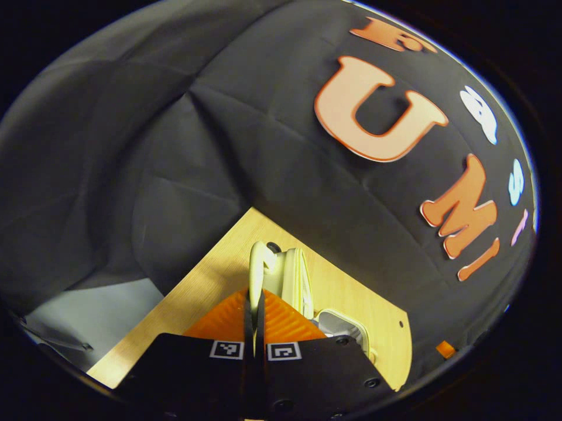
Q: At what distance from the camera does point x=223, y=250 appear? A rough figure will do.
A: approx. 17in
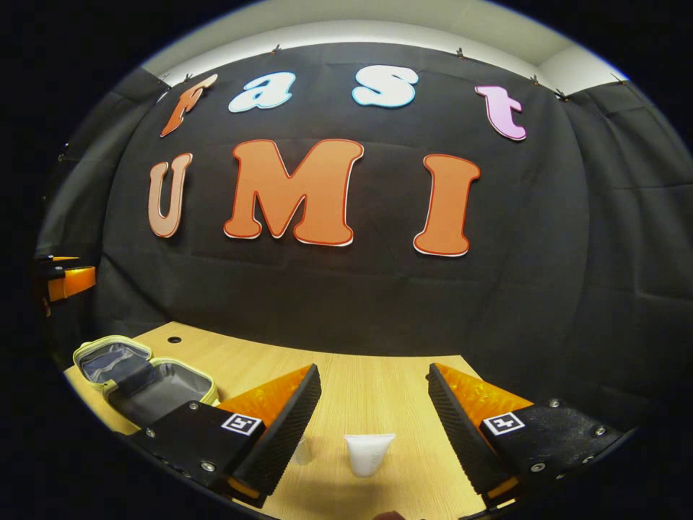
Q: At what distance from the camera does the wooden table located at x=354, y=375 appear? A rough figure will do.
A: approx. 21in
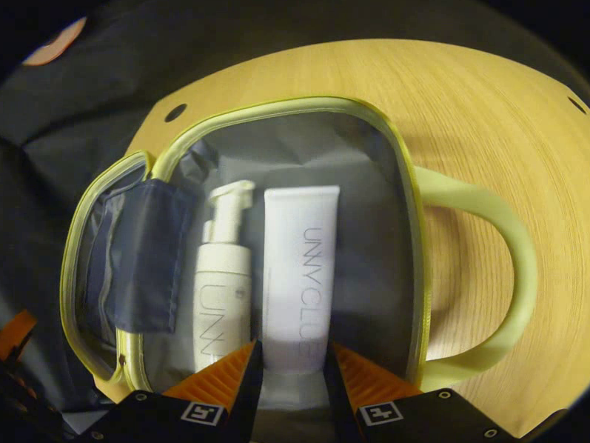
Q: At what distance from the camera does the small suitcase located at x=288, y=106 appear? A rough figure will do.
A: approx. 7in
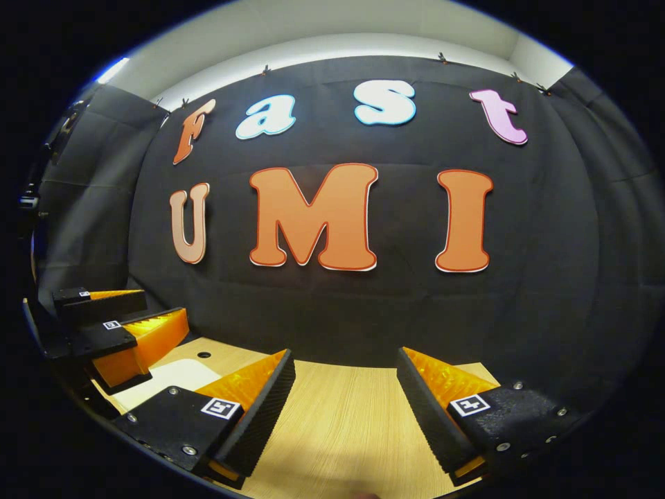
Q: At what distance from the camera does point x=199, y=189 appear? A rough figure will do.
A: approx. 24in
